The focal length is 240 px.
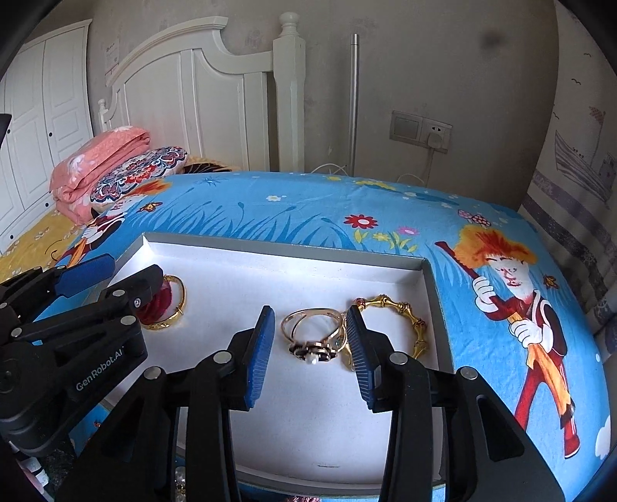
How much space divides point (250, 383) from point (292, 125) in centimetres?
69.7

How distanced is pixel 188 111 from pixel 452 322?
3.396 ft

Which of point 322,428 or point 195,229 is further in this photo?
point 195,229

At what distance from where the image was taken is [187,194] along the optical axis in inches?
13.41

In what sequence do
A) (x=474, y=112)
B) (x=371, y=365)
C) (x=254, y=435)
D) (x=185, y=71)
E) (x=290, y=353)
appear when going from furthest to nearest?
(x=185, y=71), (x=474, y=112), (x=290, y=353), (x=254, y=435), (x=371, y=365)

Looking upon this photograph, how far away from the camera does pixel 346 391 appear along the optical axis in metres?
0.13

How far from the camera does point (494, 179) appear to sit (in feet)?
1.71

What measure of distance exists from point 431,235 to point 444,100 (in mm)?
486

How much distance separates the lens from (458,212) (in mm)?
314

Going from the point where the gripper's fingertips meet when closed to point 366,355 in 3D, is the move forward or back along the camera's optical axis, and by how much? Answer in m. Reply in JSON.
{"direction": "back", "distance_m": 0.052}

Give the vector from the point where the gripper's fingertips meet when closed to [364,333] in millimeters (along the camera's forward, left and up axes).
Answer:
(-38, -21, 5)

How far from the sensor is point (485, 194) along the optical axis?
1.838ft

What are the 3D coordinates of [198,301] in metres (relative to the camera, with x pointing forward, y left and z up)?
(0.184, 0.095, -0.039)

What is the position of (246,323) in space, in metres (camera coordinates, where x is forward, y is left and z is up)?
(0.171, 0.048, -0.051)

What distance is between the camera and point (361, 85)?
0.53m

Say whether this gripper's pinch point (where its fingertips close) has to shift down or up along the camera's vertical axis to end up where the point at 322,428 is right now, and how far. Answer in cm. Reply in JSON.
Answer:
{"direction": "down", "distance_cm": 6.7}

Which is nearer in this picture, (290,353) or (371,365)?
(371,365)

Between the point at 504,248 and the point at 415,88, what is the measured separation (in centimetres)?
49.4

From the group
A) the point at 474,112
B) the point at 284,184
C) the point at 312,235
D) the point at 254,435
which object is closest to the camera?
the point at 254,435

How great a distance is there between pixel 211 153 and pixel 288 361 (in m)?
0.90

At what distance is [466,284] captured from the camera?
204mm

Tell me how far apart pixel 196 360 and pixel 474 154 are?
29.59 inches

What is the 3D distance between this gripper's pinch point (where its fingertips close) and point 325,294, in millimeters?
62

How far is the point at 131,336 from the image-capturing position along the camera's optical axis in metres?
0.07

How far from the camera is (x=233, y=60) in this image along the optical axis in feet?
1.79

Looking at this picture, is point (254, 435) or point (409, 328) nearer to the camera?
point (254, 435)

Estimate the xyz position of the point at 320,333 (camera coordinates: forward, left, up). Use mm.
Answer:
(165, -7, -56)
